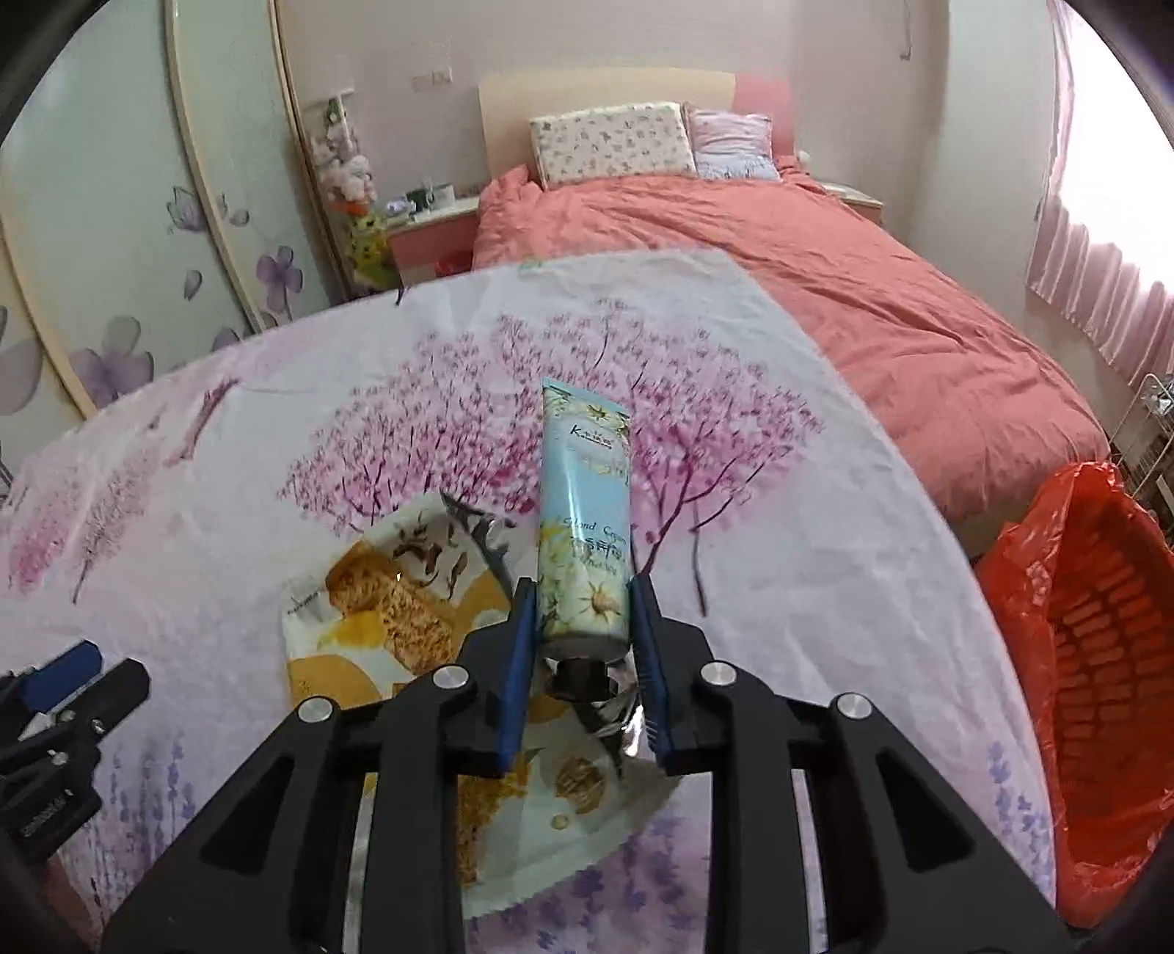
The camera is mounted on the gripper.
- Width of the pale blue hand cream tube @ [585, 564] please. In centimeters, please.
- 2.4 cm
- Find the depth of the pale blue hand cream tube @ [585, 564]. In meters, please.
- 0.110 m
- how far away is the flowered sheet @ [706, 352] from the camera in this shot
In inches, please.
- 9.4 in
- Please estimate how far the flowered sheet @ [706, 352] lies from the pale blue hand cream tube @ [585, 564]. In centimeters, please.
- 17.2 cm
